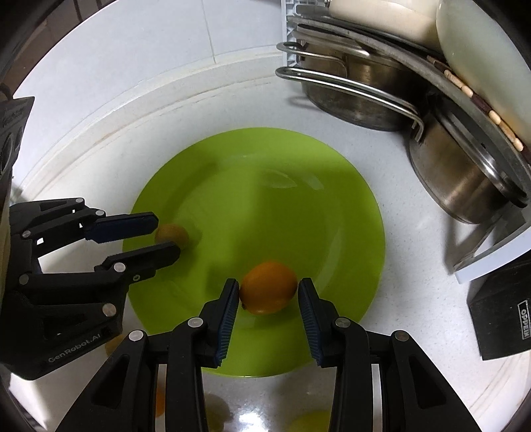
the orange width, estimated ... 3.2 cm
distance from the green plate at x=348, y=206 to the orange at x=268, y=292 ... 9.7 cm
